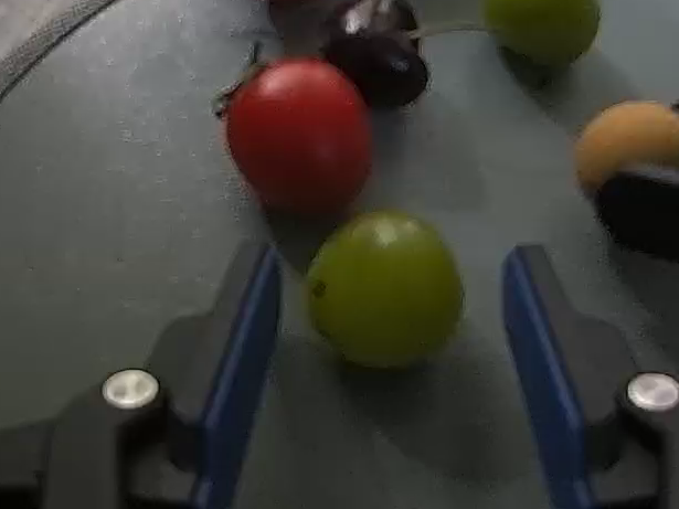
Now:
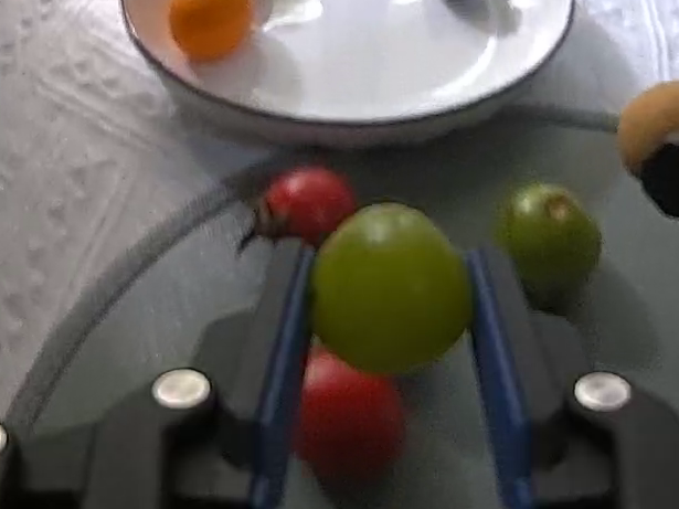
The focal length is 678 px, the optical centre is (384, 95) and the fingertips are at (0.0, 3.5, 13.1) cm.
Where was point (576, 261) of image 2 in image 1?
[571, 27]
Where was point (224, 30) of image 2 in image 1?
out of view
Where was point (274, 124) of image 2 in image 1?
out of view
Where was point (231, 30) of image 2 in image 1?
out of view
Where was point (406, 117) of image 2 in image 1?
out of view
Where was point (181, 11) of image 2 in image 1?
out of view
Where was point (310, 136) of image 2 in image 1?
out of view
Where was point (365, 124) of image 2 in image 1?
out of view
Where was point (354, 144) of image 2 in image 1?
out of view
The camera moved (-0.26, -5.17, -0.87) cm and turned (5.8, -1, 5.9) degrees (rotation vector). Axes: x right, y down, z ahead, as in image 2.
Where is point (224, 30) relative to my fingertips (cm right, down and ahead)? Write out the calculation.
In image 1: out of view, so can't triangulate
Depth ≈ 23.9 cm
Right of the camera ≈ -5.8 cm
Down from the camera ≈ -2.4 cm
Offset = (right, down, depth) - fingertips = (-5.8, -2.4, 23.9) - (0.0, 3.5, 13.1) = (-5.8, -5.9, 10.8) cm
If I closed now, would that point be between the fingertips? no
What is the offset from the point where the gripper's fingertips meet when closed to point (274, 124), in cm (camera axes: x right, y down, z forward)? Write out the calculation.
In image 1: out of view, so can't triangulate
Depth ≈ 20.1 cm
Right of the camera = (x - centre x) · depth / focal length = (274 - 384) · 20.1 / 678 = -3.3 cm
Down from the camera = (y - centre y) · depth / focal length = (124 - 95) · 20.1 / 678 = 0.9 cm
Offset = (right, down, depth) - fingertips = (-3.3, 0.9, 20.1) - (0.0, 3.5, 13.1) = (-3.3, -2.6, 7.0) cm
If I closed now, would that point be between the fingertips? no
